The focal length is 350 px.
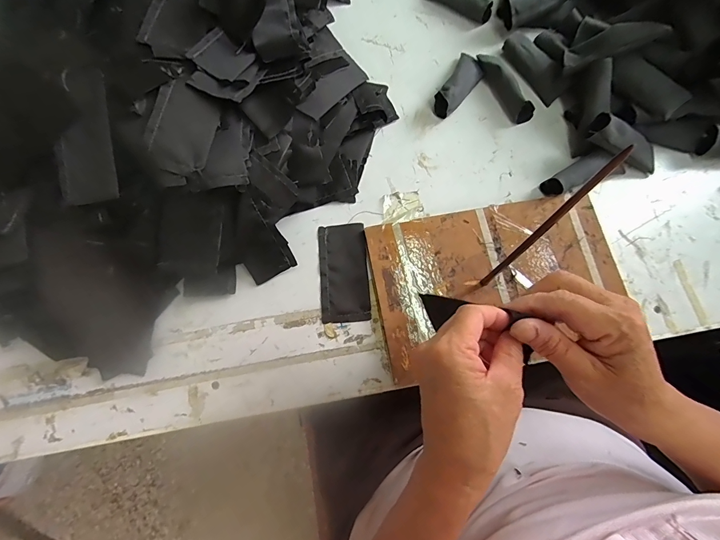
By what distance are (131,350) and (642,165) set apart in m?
0.628

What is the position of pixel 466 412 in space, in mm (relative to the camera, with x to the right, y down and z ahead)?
(62, 83, 205)

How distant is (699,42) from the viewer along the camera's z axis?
39.5 cm

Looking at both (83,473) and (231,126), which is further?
(83,473)

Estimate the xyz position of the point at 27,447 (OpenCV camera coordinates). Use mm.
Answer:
(-338, 180, 360)

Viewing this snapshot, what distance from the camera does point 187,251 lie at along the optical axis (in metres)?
0.364

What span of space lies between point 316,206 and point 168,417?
0.281 metres

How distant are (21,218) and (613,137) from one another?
24.32 inches

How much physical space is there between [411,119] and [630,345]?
1.220 ft

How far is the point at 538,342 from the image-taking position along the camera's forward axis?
23.0 cm

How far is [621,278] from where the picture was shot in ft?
1.300

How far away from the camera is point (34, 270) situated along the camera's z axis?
0.346 m

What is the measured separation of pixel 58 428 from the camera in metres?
0.364

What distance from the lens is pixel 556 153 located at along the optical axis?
45.8 centimetres

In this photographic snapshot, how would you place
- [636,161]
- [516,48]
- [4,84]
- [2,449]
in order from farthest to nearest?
[516,48]
[636,161]
[2,449]
[4,84]

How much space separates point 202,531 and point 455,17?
1357mm

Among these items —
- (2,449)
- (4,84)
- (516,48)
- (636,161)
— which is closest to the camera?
(4,84)

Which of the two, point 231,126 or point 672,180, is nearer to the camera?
point 231,126

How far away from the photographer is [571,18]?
1.515ft

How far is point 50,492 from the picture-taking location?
1.021 m

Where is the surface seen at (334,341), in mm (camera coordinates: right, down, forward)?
(-28, 79, 388)

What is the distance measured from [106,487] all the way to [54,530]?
0.180 metres

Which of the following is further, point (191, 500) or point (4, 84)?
point (191, 500)
